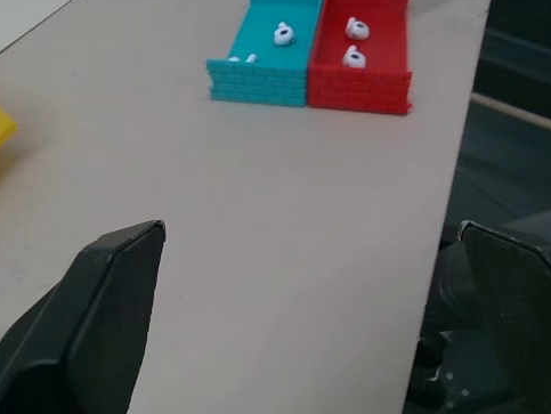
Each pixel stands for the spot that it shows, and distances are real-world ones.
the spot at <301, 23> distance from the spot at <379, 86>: 12.4 cm
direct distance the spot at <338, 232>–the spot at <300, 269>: 3.3 cm
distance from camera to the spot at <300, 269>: 23.8 cm
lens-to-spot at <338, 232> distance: 25.3 cm
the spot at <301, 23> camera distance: 38.6 cm
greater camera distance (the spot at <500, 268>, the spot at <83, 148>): The spot at <83, 148>
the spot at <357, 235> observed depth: 25.2 cm
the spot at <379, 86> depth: 30.0 cm
